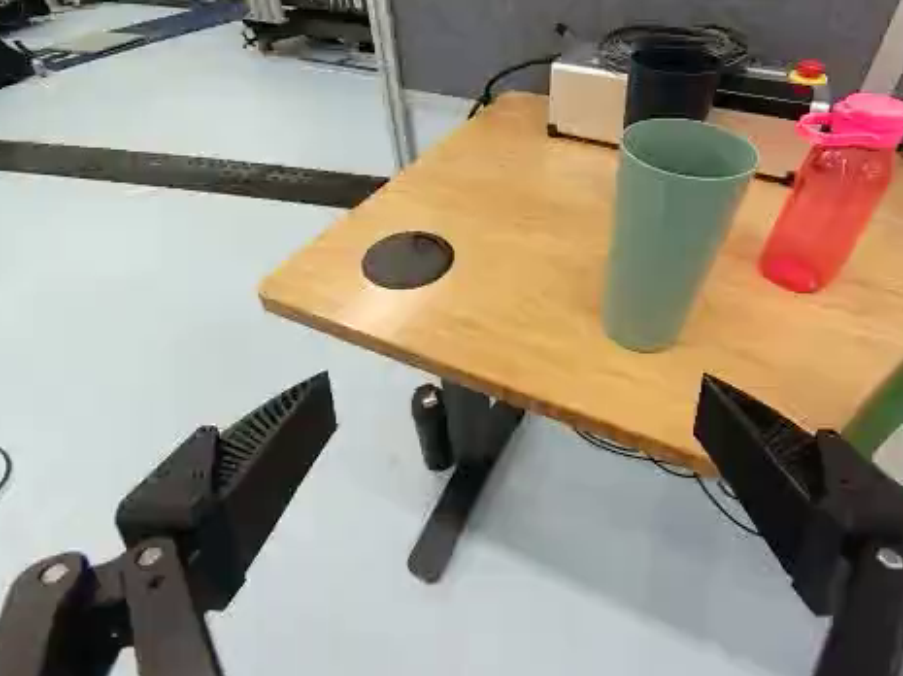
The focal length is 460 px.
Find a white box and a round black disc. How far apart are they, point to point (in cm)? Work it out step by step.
White box: at (589, 100), depth ≈ 64.6 cm
Round black disc: at (408, 261), depth ≈ 47.4 cm
Offset across the image ≈ 31.5 cm
Depth offset = 64.6 - 47.4 = 17.2 cm
Total distance = sqrt(offset across the image^2 + depth offset^2) = sqrt(31.5^2 + 17.2^2) = 35.9 cm
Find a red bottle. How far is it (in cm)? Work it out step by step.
Location: (826, 218)
Opposite edges: (799, 291), (863, 91)
Span in the image = sqrt((863 - 799)^2 + (291 - 91)^2) = 210 px
Real span ≈ 17.6 cm
Depth = focal length * real span / span in the image = 460 * 17.6 / 210 = 38.6 cm
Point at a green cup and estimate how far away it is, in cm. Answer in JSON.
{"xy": [678, 251], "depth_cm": 30.8}
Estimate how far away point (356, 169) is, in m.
2.021
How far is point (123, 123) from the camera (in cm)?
240.7
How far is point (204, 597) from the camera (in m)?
0.108
